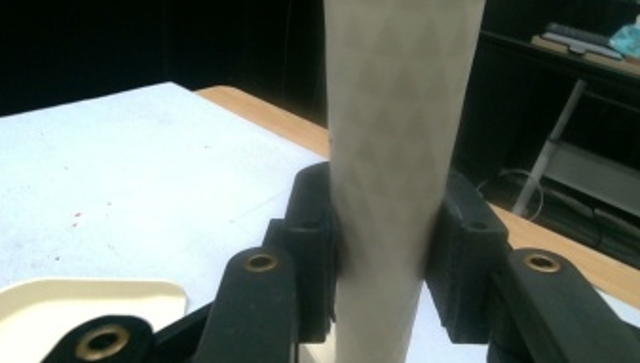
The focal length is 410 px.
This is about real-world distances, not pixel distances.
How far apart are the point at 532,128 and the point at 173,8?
131.4 cm

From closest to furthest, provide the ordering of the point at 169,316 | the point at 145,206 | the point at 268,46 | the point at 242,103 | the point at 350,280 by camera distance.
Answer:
the point at 350,280 → the point at 169,316 → the point at 145,206 → the point at 242,103 → the point at 268,46

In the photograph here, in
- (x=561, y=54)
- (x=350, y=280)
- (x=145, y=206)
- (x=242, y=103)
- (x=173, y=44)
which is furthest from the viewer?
(x=173, y=44)

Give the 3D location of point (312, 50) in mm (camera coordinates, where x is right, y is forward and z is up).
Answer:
(-24, 1450, 457)

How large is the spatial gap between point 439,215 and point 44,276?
27.7 centimetres

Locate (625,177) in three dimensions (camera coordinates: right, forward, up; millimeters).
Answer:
(1072, 1380, 13)

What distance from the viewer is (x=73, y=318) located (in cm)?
24.7

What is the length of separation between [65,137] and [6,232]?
144mm

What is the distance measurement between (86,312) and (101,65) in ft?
3.446

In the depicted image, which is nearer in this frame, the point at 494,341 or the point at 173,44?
the point at 494,341

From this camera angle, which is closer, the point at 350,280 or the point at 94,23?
the point at 350,280

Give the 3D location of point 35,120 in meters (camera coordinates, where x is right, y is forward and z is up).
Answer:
(-0.289, 0.434, 0.062)

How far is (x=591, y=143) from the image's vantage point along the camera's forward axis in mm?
1397

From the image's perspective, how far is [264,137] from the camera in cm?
47.8

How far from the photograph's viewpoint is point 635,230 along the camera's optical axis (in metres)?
1.622

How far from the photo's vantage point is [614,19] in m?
1.291

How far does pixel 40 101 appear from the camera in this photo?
103.6 centimetres

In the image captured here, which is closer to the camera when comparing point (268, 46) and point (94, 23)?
point (94, 23)

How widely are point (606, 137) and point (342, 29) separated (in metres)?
1.635

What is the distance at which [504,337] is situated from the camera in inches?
2.77

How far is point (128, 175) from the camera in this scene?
0.377 m

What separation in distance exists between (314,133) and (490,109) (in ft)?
4.356

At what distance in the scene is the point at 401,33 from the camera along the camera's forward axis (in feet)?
0.197
